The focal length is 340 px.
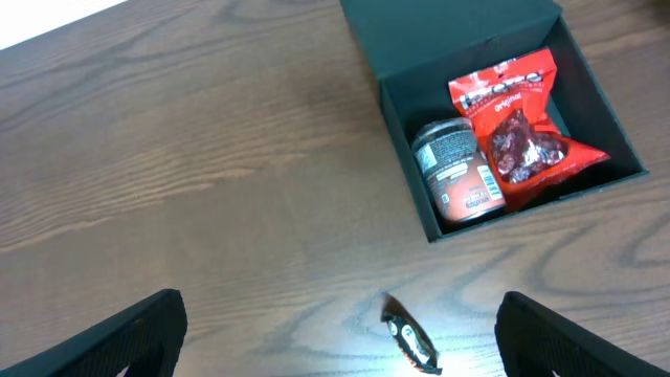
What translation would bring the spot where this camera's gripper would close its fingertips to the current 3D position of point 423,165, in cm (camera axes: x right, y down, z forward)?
(9.4, -5.8, 27.5)

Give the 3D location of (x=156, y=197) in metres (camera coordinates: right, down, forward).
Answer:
(-0.251, 0.012, 0.470)

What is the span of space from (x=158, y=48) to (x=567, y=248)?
0.619 metres

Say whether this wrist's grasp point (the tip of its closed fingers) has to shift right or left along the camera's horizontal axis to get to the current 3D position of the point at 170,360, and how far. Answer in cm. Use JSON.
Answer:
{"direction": "left", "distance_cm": 4.3}

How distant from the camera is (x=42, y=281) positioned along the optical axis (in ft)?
1.558

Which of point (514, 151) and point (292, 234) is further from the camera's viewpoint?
point (292, 234)

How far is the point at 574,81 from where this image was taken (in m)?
0.360

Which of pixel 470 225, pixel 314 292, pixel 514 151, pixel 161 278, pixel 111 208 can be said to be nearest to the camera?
pixel 470 225

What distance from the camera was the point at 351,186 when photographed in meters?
0.428

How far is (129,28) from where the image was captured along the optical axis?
53.6 centimetres

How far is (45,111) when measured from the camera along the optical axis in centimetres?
53.3

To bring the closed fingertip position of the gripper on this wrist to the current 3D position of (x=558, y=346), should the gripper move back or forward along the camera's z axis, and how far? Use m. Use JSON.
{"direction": "back", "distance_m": 0.027}

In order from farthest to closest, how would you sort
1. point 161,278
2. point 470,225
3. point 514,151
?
point 161,278, point 514,151, point 470,225

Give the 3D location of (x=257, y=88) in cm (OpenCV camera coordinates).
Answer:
(-11.3, -14.1, 47.7)

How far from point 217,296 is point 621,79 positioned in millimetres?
558

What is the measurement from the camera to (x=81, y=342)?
0.064 metres

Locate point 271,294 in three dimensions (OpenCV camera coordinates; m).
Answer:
(-0.081, 0.131, 0.419)

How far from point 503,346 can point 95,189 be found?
563 millimetres

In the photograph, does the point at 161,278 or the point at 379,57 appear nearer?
the point at 379,57

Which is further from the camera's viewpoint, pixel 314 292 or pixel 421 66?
pixel 314 292

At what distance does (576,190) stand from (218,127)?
44.7 cm

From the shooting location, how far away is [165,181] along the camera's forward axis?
0.472 meters

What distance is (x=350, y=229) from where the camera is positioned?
0.418m

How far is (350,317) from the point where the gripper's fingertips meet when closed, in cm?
32.6

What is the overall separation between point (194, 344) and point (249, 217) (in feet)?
0.563

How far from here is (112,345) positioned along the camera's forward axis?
0.222 ft

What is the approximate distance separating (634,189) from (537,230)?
115 mm
